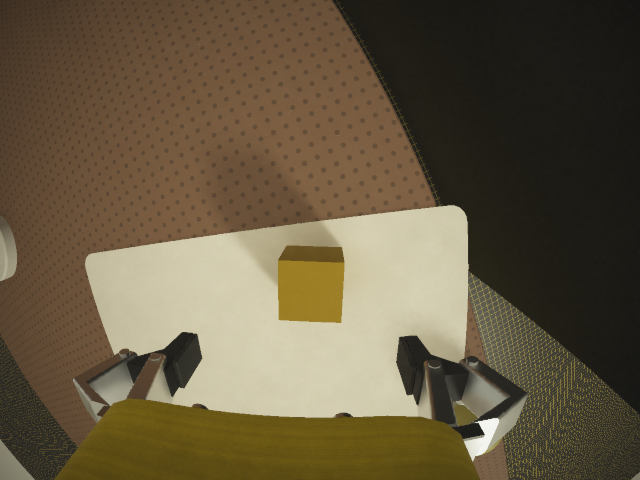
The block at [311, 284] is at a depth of 21.9 centimeters.
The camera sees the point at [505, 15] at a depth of 31.0 centimeters.
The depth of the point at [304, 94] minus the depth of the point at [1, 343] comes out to -113.3 centimeters.
